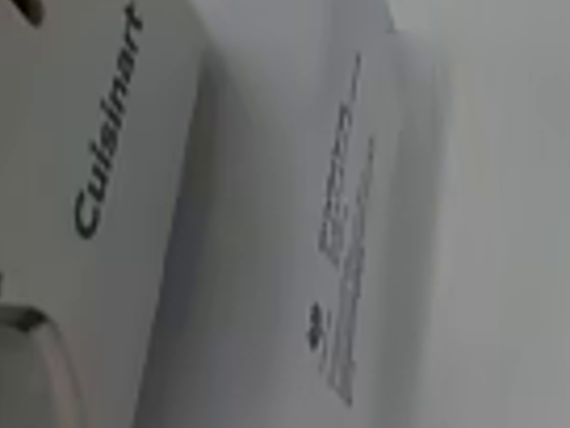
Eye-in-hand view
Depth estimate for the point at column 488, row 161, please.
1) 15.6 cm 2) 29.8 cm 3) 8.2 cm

2

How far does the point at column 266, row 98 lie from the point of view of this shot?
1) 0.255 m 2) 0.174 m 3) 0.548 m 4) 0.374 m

1

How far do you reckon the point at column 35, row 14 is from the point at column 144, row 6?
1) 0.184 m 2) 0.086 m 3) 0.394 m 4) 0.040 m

4

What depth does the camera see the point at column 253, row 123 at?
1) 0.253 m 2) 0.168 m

1

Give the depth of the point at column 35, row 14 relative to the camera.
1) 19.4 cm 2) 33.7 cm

1

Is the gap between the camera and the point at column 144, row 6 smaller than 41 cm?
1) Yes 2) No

1

